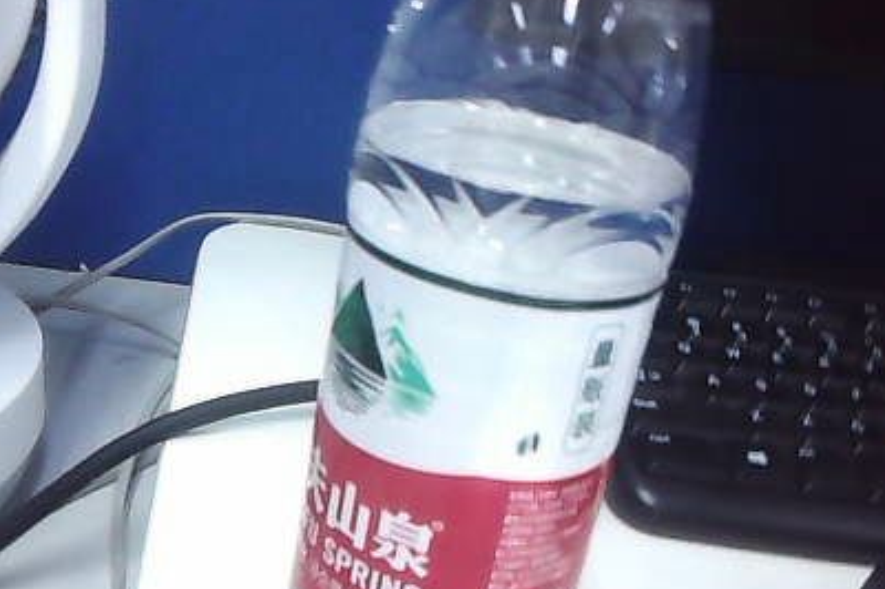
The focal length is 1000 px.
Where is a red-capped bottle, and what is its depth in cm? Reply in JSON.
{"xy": [525, 169], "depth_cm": 16.8}
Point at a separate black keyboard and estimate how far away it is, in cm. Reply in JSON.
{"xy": [804, 421], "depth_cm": 35.6}
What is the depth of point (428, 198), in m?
0.174
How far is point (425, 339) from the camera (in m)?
0.180
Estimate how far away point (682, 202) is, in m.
0.179
